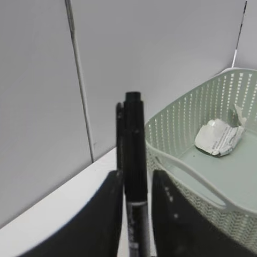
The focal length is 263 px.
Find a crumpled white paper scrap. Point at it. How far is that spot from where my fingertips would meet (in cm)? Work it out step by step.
Where the fingertips would meet: pixel (135, 188), depth ~ 12.0 cm
Crumpled white paper scrap: pixel (219, 138), depth ~ 35.1 cm
Forward = object depth - fingertip depth = 35.1 - 12.0 = 23.1 cm
Right of the fingertips ~ 11.6 cm
Down from the fingertips ~ -0.6 cm
Straight-line distance = sqrt(forward**2 + right**2 + down**2) = sqrt(23.1**2 + 11.6**2 + (-0.6)**2) = 25.9 cm
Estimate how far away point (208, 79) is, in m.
0.512
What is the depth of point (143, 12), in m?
0.307
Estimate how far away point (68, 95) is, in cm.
27.6
